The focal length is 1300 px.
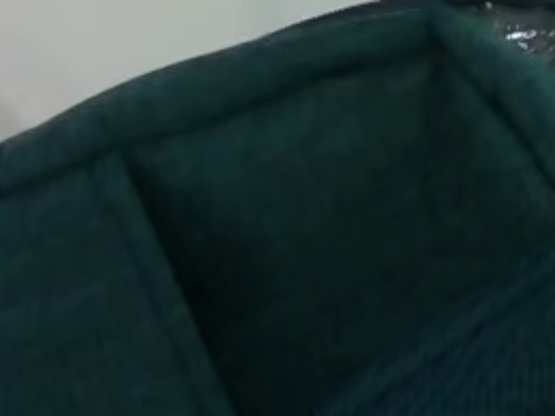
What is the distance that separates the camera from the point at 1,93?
0.361 meters

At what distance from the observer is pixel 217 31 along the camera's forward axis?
43.8cm

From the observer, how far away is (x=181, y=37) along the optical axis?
424mm

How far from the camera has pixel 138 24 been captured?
0.410 m

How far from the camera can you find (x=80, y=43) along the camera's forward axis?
390mm
